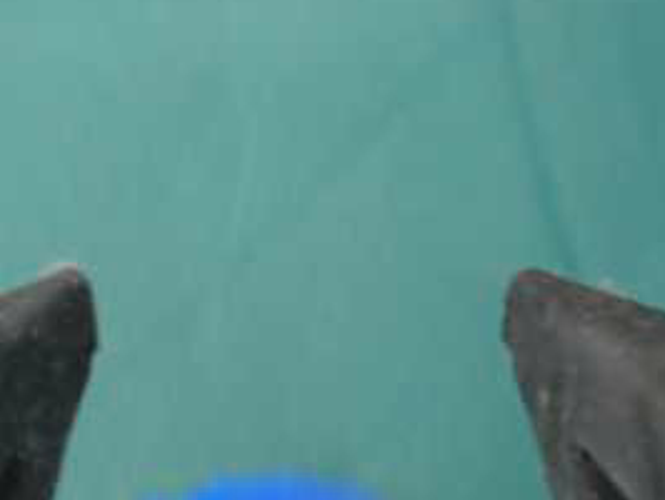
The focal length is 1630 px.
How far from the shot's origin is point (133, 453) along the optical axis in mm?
266

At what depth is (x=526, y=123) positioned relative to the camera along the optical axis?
0.313 metres

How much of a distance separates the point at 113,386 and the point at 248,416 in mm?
23

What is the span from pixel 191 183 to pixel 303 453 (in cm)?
5.8

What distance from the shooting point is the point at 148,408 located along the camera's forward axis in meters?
0.271

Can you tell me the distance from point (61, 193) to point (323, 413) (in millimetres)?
64

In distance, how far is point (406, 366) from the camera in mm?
280

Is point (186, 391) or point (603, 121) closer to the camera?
point (186, 391)

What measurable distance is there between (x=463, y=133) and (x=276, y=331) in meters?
0.058

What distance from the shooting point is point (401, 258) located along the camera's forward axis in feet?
0.959

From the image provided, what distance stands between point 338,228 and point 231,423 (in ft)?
0.146

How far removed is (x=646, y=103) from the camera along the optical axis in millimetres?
319

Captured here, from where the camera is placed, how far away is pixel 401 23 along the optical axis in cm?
32.4

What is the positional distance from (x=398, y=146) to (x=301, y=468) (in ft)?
0.232

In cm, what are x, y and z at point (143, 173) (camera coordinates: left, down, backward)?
(3.5, -1.4, -29.8)

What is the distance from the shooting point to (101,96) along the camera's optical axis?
1.006 ft

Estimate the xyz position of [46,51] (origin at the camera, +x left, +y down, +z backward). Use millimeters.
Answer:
(55, -38, -312)

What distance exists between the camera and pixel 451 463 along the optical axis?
27.1 centimetres

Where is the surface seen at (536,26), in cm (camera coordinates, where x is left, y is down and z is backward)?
(-4.1, -4.5, -32.7)
